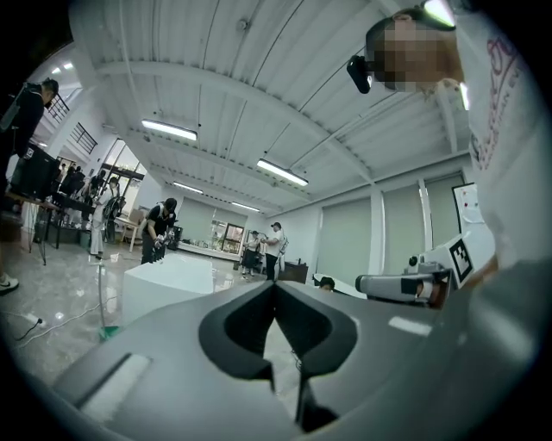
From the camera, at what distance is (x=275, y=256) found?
3.111m

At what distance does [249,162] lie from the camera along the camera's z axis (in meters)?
2.853

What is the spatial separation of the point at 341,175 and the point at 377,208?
3.393 feet

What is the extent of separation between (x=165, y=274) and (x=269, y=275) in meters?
2.536

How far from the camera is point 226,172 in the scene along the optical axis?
3.506 m

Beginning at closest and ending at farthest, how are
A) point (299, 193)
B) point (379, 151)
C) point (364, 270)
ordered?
point (379, 151), point (364, 270), point (299, 193)

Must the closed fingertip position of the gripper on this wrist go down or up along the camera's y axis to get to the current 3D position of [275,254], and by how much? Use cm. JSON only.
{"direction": "down", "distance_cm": 79.4}

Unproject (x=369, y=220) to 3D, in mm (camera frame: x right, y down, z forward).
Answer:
(2032, 22, 2425)

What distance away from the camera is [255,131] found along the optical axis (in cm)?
195.5

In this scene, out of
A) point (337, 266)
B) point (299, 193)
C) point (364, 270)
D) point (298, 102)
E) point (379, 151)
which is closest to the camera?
point (298, 102)

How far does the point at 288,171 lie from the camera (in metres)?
2.465

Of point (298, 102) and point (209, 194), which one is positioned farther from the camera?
point (209, 194)

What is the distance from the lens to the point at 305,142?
2.007 meters

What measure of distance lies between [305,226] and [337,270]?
1.656 metres

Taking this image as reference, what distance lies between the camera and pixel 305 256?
3.641m

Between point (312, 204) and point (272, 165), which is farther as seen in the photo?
point (312, 204)

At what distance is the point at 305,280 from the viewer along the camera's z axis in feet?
10.981

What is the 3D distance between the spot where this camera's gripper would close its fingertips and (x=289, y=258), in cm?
433.8

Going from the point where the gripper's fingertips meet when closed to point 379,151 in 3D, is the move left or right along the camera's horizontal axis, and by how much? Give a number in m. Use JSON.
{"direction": "right", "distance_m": 1.760}

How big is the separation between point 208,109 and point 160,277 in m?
2.386

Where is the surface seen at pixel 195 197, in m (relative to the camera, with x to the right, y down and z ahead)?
(-3.293, -0.927, 4.885)

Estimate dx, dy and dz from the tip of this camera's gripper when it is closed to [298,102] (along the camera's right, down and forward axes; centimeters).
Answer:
(31.1, -160.0, 124.5)

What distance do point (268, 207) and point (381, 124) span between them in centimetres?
430.0

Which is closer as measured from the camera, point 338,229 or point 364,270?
point 364,270

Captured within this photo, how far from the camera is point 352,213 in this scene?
2.854 metres

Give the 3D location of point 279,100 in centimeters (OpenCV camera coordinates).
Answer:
(5.8, -157.9, 135.3)

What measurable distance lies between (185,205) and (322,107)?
5.691 m
